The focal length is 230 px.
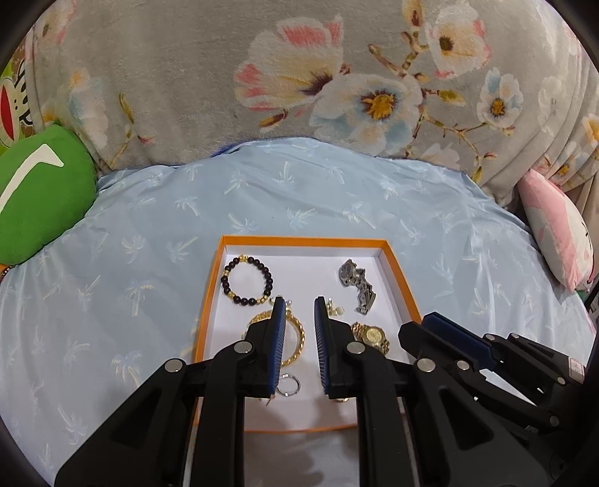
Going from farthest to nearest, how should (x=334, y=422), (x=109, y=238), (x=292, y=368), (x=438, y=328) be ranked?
(x=109, y=238) > (x=292, y=368) > (x=334, y=422) > (x=438, y=328)

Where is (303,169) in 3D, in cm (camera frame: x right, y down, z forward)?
(0.6, -12.4, 37.7)

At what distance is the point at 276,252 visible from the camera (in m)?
0.280

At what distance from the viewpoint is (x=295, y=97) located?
1.117 feet

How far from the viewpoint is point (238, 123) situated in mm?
374

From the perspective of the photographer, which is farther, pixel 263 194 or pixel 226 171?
pixel 226 171

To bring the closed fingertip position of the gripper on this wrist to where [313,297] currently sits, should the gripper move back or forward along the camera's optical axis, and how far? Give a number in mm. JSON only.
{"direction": "forward", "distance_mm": 116}

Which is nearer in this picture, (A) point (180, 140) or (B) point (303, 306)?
(B) point (303, 306)

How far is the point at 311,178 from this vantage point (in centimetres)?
37.0

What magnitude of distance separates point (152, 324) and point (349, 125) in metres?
0.443

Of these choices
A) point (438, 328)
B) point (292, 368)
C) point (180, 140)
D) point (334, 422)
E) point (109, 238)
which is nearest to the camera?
point (438, 328)

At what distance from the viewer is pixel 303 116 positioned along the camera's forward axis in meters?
0.376

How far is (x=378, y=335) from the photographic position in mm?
201

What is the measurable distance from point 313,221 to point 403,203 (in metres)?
0.167

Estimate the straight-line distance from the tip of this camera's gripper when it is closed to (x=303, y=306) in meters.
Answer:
0.110

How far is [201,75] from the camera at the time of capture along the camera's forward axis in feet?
0.921

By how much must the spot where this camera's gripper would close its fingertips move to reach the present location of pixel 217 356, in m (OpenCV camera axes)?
(-0.029, 0.006, -0.059)

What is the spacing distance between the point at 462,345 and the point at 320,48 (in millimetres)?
409

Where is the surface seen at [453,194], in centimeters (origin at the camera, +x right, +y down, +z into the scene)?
(32.1, -10.2, 39.8)

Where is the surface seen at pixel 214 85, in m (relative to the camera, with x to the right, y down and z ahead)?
(-0.144, -0.266, 0.304)

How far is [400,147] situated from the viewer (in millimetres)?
435

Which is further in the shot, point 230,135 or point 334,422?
point 230,135

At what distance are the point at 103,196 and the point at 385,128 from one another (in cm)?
57.4

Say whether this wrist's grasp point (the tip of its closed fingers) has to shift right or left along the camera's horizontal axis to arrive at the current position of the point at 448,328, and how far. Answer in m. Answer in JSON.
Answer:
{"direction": "right", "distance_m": 0.091}

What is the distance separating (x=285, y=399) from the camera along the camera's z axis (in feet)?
0.534

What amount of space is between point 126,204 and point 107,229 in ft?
0.184

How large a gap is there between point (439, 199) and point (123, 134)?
0.640 meters
